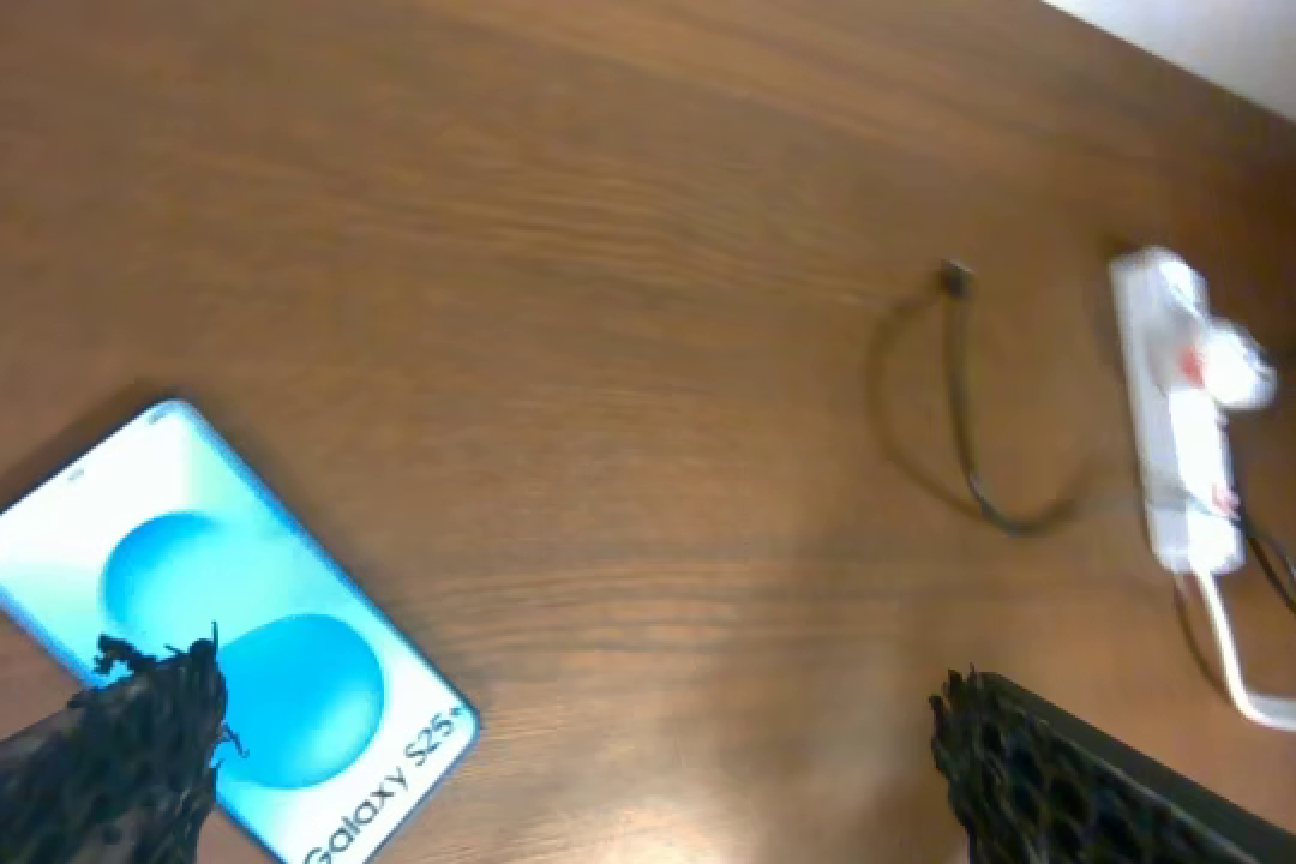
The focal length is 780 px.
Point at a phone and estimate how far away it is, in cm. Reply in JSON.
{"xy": [150, 550], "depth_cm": 24.2}
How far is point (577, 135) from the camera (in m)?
0.352
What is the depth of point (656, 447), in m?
0.345
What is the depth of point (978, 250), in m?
0.474
